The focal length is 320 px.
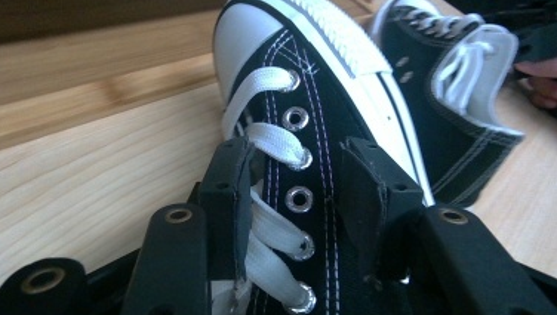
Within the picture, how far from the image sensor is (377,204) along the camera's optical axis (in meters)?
0.08

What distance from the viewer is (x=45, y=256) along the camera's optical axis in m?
0.14

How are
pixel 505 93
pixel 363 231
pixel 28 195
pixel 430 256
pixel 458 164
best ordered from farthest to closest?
1. pixel 505 93
2. pixel 458 164
3. pixel 28 195
4. pixel 363 231
5. pixel 430 256

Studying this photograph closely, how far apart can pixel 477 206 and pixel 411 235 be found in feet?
0.63

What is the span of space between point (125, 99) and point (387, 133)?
149 millimetres

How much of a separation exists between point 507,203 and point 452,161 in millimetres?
116

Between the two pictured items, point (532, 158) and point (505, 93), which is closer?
point (532, 158)

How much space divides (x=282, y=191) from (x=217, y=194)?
4.1cm

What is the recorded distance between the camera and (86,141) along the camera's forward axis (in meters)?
0.17

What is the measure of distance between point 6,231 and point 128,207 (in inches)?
1.98

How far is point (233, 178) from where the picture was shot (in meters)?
0.08

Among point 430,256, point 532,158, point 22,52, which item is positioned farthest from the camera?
point 532,158

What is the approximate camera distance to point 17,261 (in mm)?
131

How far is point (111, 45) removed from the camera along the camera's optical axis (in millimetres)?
217

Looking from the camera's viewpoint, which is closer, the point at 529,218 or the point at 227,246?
the point at 227,246

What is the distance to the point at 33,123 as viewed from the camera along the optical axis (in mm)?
160

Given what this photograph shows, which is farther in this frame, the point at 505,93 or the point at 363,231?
the point at 505,93

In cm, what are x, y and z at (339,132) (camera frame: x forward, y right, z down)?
(12.1, 2.3, -0.9)

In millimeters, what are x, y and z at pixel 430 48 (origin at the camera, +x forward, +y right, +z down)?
(226, 106, -77)

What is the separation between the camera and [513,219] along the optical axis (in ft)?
0.78

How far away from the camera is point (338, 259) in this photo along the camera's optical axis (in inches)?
3.92

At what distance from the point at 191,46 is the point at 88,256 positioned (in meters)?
0.17

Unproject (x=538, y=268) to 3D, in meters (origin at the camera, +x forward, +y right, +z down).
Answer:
(0.215, 0.169, 0.072)
